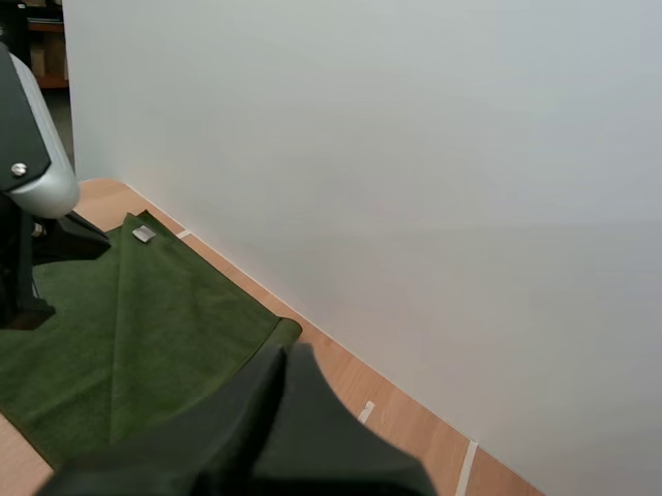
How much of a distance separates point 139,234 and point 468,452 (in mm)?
640

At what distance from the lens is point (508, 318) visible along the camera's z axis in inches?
20.21

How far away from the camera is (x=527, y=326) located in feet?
1.66

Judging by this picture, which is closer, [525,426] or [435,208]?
[435,208]

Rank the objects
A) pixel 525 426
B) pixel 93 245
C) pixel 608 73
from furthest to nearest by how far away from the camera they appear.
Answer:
pixel 525 426 > pixel 608 73 > pixel 93 245

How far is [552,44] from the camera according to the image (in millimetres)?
379

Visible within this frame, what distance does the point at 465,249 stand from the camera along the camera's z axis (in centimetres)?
50.4

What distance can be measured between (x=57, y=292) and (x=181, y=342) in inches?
7.21

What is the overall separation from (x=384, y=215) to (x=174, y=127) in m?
0.39

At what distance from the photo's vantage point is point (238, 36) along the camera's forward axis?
1.765 feet

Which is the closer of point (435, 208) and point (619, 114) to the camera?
point (619, 114)

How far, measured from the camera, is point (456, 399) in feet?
1.99

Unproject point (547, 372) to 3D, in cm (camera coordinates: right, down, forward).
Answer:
(27.6, 15.8, 51.6)

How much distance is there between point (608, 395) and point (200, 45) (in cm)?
71.8

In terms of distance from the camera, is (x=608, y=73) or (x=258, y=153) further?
(x=258, y=153)

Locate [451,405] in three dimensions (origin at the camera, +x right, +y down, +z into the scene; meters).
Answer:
(0.179, 0.238, 0.614)

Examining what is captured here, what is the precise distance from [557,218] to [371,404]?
1.211ft

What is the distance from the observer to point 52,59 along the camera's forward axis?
7.076 feet

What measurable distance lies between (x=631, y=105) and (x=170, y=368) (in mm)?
597

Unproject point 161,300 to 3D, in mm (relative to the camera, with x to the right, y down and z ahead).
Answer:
(-264, 75, 607)

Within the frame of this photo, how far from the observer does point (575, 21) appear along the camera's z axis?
0.36 metres

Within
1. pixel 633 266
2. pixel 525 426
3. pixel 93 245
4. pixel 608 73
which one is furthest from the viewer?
pixel 525 426

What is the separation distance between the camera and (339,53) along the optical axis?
0.48 metres
